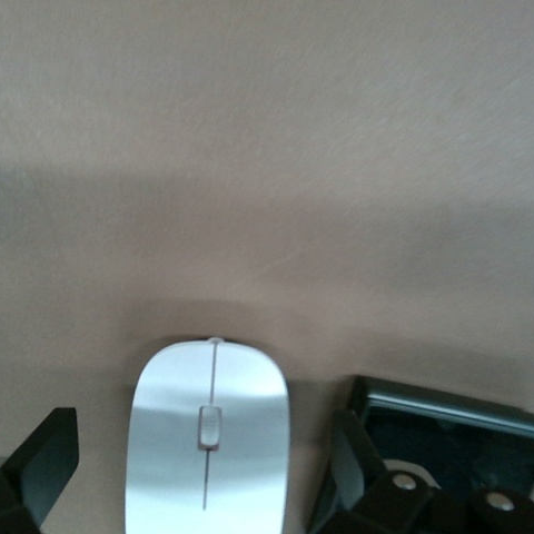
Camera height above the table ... 151 mm.
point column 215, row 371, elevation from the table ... 16 mm.
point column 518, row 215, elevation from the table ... 0 mm.
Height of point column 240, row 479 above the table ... 25 mm.
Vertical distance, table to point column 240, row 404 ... 19 mm.
